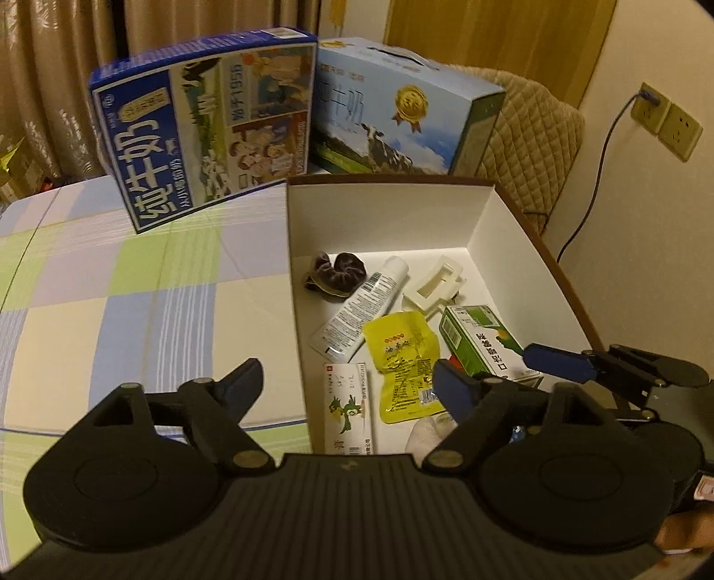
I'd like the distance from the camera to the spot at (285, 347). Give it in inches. roughly 12.9 inches
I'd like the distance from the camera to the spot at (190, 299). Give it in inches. roughly 13.6 inches
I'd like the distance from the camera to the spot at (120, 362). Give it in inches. roughly 11.3 inches
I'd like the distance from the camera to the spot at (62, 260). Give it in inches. roughly 13.7 inches
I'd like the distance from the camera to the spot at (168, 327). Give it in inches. roughly 12.6 inches
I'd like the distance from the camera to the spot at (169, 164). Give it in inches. roughly 13.9 inches
